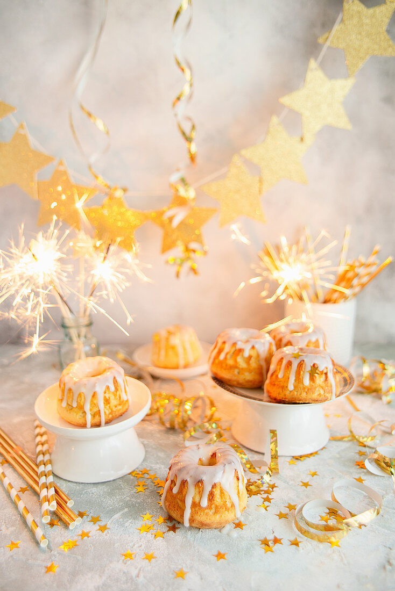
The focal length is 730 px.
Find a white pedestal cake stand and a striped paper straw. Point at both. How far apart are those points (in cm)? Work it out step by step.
White pedestal cake stand: pixel (283, 419), depth ~ 83.3 cm
Striped paper straw: pixel (41, 474), depth ~ 78.4 cm
Offset across the image ~ 27.2 cm
Depth offset = 83.3 - 78.4 = 4.9 cm
Straight-line distance = sqrt(offset across the image**2 + depth offset**2) = sqrt(27.2**2 + 4.9**2) = 27.6 cm
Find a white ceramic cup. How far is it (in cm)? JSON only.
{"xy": [330, 324], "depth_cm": 102.1}
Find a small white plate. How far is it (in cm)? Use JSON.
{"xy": [166, 373], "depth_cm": 99.7}
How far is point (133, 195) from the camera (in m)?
1.082
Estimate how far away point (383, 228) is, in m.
1.096
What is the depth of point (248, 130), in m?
1.057
